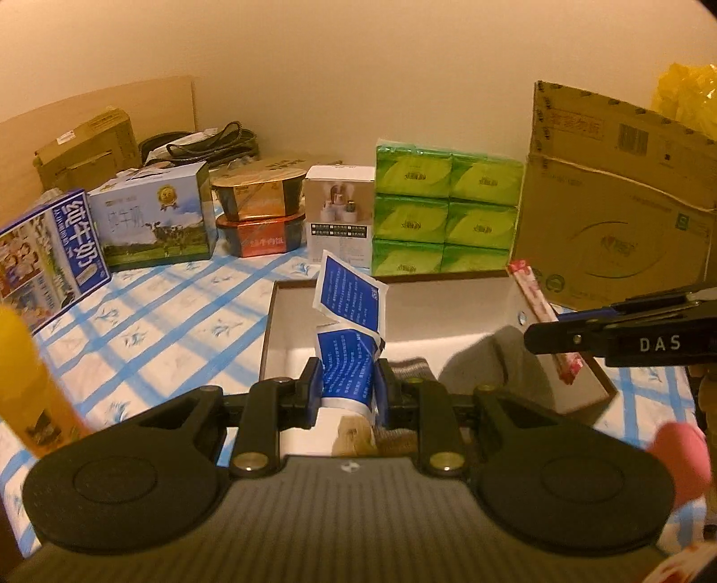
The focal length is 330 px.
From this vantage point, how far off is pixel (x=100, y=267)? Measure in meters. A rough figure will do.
From where the picture was taken, pixel (x=100, y=267) is about 0.61 meters away.

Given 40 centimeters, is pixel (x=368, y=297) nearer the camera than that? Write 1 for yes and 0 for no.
1

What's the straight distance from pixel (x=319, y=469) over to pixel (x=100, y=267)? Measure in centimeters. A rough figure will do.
Between pixel (x=319, y=469) and pixel (x=100, y=267), the distance is 79 centimeters.

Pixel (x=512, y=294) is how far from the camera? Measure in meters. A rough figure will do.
Pixel (x=512, y=294) lies at roughly 0.45 meters from the camera.

